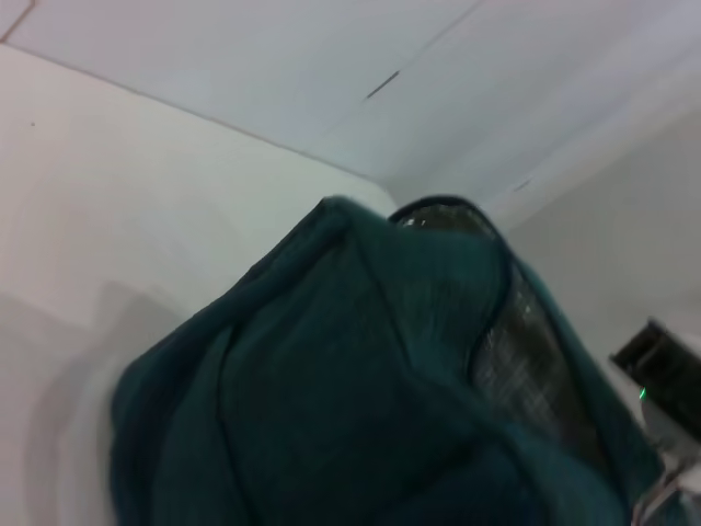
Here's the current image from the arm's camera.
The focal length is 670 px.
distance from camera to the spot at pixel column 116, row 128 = 0.496 m
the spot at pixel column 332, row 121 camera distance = 0.750 m
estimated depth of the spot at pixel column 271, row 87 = 0.633 m
